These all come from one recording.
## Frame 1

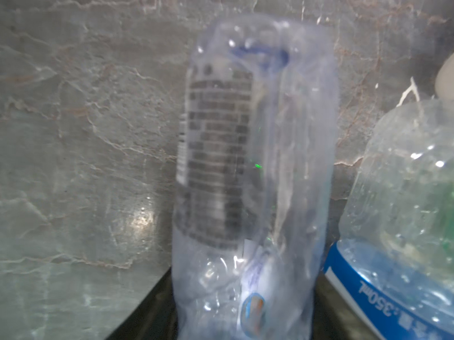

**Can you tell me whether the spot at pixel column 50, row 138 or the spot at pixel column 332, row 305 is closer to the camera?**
the spot at pixel column 332, row 305

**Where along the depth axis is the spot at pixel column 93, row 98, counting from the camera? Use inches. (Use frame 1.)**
3.4 in

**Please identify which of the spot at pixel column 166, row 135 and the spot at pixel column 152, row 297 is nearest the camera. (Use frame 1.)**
the spot at pixel column 152, row 297

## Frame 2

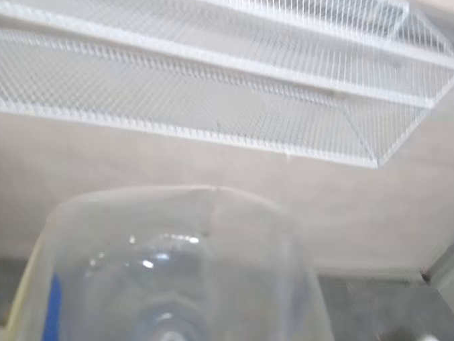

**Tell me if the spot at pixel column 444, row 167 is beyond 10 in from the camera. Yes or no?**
yes

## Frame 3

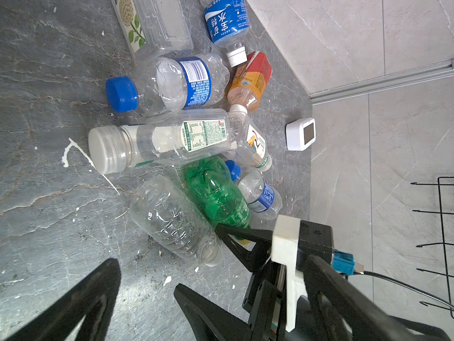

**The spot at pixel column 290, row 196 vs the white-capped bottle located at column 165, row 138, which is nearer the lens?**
the white-capped bottle located at column 165, row 138

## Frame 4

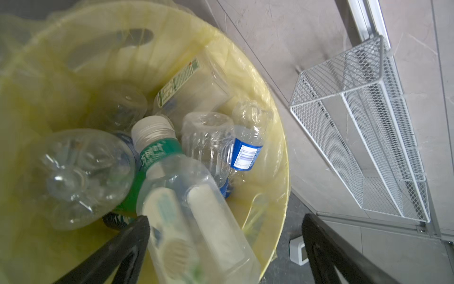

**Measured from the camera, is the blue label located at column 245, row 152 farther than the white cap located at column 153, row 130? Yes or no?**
yes

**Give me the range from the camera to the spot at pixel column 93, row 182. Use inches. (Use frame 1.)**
3.7 in

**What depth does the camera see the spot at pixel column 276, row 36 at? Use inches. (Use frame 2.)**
17.4 in

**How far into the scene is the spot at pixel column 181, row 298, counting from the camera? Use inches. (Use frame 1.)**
3.1 in

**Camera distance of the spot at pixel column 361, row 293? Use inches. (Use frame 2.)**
32.1 in

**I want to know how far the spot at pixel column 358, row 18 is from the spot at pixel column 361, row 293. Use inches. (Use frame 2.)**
18.8 in

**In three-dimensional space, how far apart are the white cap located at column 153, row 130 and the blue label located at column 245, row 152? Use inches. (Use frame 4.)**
4.6 in

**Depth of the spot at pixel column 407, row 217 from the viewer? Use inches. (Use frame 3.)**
24.9 in

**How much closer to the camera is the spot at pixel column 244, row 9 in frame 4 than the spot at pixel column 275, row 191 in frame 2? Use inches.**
14.8 in

